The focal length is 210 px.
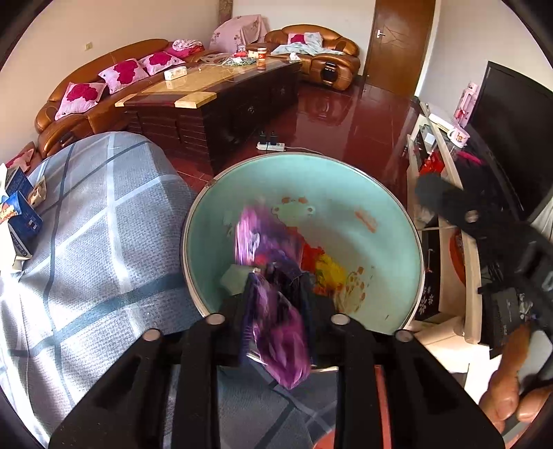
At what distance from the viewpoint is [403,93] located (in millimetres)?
2548

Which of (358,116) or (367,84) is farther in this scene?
(367,84)

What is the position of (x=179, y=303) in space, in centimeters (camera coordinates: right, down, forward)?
(-6.7, 5.2, 12.9)

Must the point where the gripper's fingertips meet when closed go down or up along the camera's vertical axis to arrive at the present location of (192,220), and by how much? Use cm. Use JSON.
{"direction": "up", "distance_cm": 4.1}

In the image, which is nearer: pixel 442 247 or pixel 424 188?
pixel 424 188

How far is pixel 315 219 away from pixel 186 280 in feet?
0.696

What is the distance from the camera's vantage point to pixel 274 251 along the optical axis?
115mm

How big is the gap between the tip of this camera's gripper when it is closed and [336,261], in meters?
0.212

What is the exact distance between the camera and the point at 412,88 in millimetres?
2399

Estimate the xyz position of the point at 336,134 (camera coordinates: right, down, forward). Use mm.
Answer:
(442, -697, 1450)

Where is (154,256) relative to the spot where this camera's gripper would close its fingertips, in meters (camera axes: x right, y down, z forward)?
(-0.090, -0.013, 0.007)

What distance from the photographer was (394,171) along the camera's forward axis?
1237 millimetres

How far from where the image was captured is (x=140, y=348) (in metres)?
0.055

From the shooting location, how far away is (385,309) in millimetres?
176

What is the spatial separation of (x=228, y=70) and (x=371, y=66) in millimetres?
2769

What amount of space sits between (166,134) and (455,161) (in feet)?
4.682

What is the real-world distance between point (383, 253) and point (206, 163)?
40.53 inches

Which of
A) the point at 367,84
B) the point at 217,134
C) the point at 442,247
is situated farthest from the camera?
the point at 367,84

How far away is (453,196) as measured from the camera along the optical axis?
0.241ft

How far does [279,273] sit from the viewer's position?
0.110 meters

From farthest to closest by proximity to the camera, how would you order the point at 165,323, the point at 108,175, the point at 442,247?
the point at 442,247
the point at 108,175
the point at 165,323

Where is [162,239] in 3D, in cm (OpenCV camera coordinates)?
(-8.9, 0.9, 14.8)

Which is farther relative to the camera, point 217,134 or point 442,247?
point 217,134

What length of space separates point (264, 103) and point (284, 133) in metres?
0.263

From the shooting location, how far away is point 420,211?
792mm

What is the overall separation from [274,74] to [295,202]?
1.328 metres

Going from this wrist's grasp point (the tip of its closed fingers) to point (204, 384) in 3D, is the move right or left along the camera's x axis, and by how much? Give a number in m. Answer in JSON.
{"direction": "left", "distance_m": 0.020}
